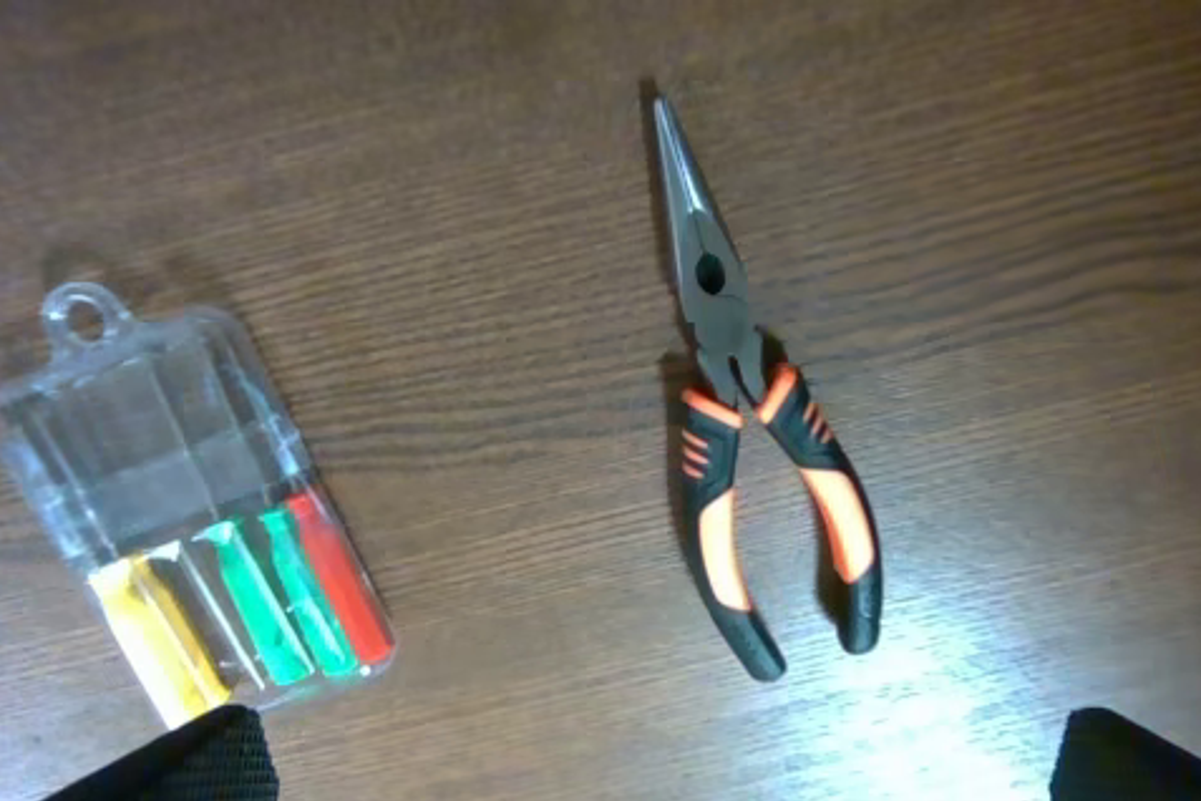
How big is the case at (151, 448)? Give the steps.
Physical size: about 13.1 cm
Edges: (65, 286), (284, 700)
Apparent size = sqrt((284 - 65)^2 + (700 - 286)^2) = 468 px
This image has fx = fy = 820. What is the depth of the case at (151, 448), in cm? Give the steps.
Depth = focal length * physical size / apparent size = 820 * 13.1 / 468 = 23.0 cm
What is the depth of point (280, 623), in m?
0.231
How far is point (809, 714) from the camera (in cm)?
26.7
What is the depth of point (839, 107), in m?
0.221
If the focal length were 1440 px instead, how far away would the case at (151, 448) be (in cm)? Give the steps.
Depth = focal length * physical size / apparent size = 1440 * 13.1 / 468 = 40.3 cm
